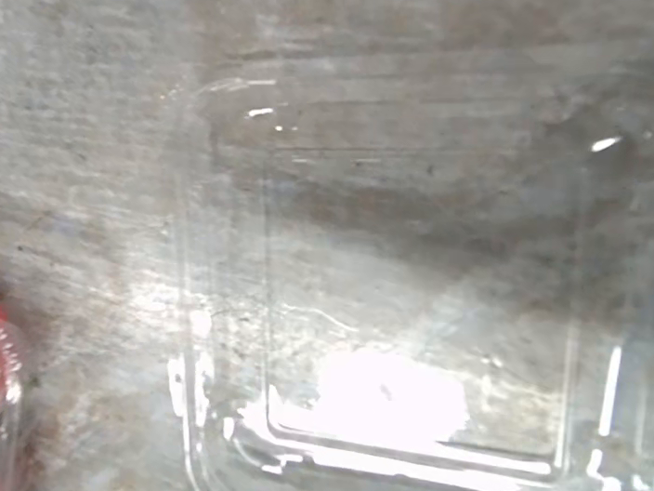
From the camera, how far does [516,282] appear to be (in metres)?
0.143

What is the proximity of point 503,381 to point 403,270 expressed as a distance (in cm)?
3.2

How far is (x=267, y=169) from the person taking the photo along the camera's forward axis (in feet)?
0.479

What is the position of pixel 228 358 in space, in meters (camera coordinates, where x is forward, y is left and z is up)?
(0.162, 0.027, -0.027)

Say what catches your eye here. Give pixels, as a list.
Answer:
- empty clear container [417, 326]

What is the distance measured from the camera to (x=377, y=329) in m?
0.152

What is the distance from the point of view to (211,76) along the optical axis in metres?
0.142

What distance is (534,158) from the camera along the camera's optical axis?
13.6 cm

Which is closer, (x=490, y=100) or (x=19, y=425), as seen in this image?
(x=490, y=100)

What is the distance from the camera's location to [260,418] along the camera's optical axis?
165 mm

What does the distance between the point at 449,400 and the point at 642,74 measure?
2.94 inches

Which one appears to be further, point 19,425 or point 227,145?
point 19,425

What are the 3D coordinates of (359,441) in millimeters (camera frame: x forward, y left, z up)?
(161, -6, -45)

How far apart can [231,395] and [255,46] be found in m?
0.084

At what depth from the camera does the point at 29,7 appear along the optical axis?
0.145m

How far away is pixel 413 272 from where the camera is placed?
147mm

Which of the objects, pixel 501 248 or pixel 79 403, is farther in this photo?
pixel 79 403

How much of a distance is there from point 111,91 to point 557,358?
117mm
